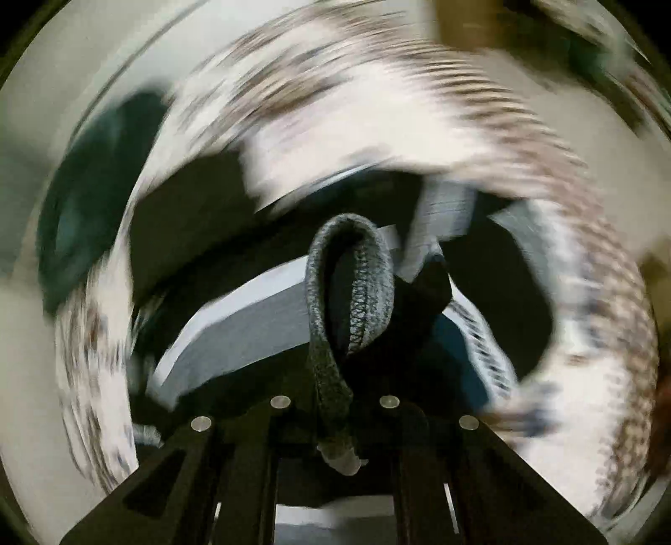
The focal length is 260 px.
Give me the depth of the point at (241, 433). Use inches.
2.5 inches
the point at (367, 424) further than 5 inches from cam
no
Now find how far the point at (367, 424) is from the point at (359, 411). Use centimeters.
0.7 centimeters
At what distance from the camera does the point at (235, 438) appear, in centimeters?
6.1 centimeters
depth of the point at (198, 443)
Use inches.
2.2 inches
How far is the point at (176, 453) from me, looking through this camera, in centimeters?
5.0 centimeters
